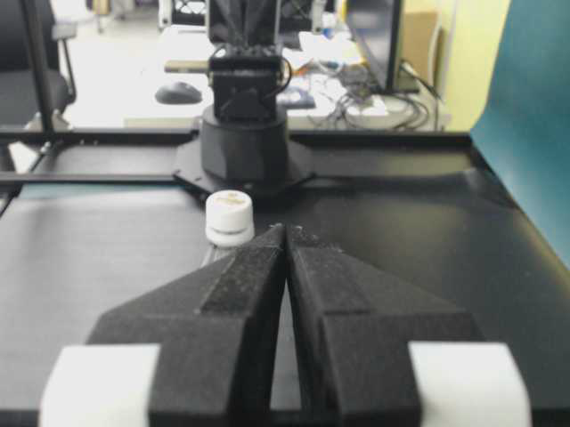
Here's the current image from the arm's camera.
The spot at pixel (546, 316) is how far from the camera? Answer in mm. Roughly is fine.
Approximately 581 mm
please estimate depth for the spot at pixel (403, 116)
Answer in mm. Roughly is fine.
Approximately 1265 mm
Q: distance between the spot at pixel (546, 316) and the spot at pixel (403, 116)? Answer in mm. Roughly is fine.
Approximately 759 mm
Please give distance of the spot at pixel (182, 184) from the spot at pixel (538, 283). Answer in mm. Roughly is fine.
Approximately 493 mm
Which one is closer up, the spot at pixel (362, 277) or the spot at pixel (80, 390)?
The spot at pixel (80, 390)
